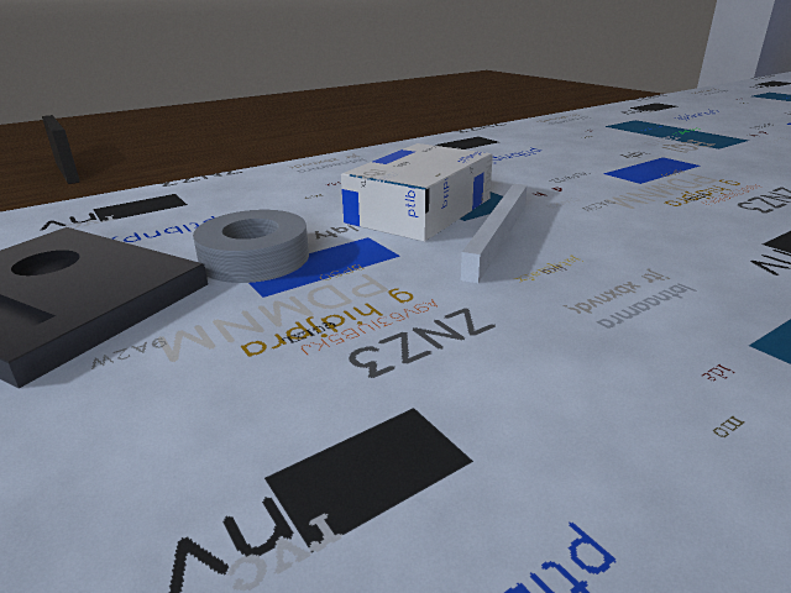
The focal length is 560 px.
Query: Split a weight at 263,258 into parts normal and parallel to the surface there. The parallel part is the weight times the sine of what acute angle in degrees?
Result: 90
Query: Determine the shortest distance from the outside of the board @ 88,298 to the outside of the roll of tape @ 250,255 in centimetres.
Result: 0.6
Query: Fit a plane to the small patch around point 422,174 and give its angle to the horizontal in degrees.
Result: 0
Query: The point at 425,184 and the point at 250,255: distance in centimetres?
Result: 11.3
